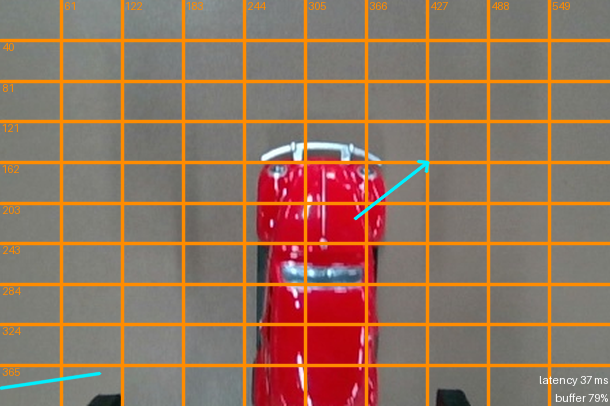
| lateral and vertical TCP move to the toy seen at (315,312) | 1.0 cm right, 2.7 cm up. |
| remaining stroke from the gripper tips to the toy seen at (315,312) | 0.5 cm. |
